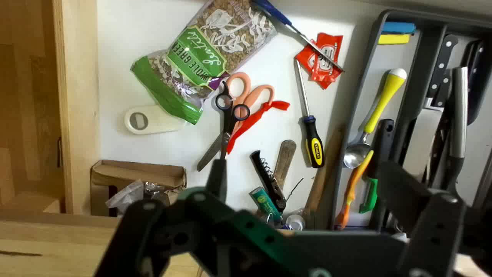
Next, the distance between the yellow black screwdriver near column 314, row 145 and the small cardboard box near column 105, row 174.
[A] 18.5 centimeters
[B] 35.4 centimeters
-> B
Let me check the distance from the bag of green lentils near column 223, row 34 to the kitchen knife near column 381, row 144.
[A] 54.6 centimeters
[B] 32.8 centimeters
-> B
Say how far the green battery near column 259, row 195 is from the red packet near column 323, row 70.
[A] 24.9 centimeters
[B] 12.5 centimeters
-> A
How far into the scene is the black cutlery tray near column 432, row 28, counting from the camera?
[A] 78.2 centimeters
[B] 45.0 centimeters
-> B
